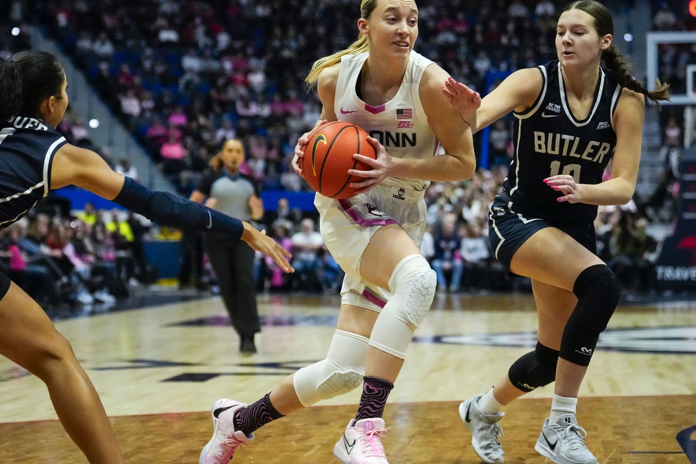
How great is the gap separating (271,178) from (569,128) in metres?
14.1

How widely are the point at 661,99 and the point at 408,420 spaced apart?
2.17 m

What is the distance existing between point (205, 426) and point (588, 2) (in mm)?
2904

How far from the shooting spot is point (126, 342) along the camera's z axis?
28.8ft

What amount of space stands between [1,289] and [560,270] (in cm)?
217

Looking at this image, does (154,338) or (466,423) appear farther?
(154,338)

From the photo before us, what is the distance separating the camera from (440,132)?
3581 millimetres

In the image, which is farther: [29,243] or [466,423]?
[29,243]

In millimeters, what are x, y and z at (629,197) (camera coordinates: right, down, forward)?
(1171, -142, 3654)

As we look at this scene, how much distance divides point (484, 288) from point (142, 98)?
977cm

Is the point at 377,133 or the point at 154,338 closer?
the point at 377,133

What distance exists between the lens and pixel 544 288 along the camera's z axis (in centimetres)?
397

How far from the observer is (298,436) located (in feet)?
14.9

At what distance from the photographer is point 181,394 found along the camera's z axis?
5.82 metres

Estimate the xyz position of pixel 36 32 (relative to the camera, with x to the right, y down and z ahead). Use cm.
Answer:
(-748, -479, 2144)

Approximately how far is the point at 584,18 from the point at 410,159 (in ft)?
3.50

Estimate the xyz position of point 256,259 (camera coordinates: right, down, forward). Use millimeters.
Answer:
(-1536, 458, 14889)

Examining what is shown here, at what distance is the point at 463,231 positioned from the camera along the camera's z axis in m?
14.6

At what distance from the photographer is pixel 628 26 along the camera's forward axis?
21926 mm

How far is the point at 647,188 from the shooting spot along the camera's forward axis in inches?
737

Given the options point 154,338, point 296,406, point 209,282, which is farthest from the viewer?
point 209,282

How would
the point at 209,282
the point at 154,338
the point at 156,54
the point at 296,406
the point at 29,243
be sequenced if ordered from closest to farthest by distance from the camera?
the point at 296,406 < the point at 154,338 < the point at 29,243 < the point at 209,282 < the point at 156,54

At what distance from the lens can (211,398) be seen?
5643 millimetres
